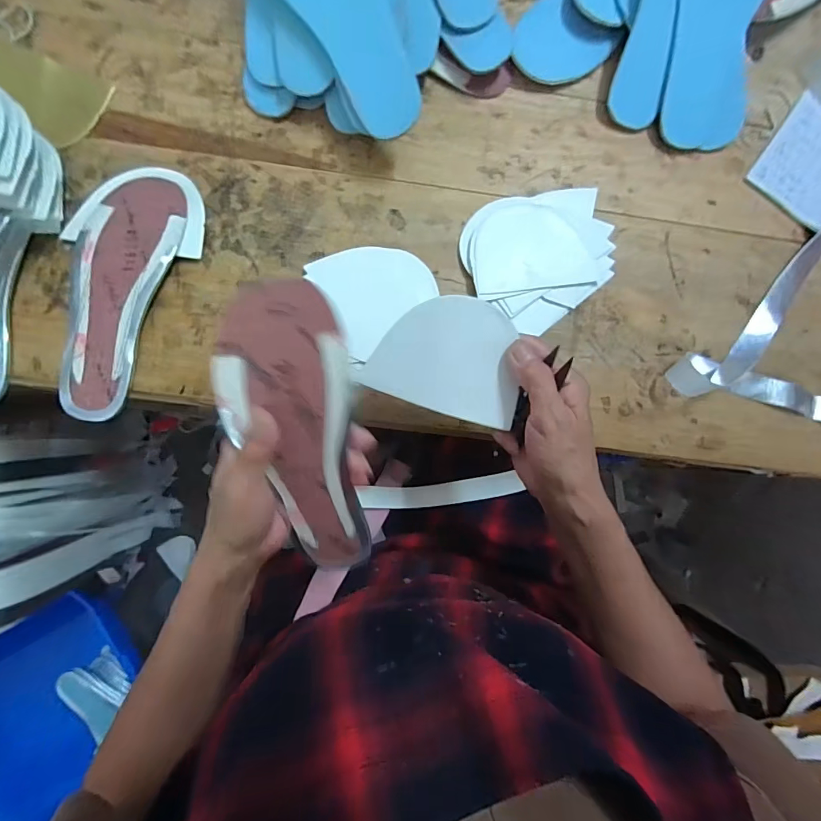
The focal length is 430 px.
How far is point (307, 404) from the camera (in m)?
0.280
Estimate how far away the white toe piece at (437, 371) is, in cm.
32.1
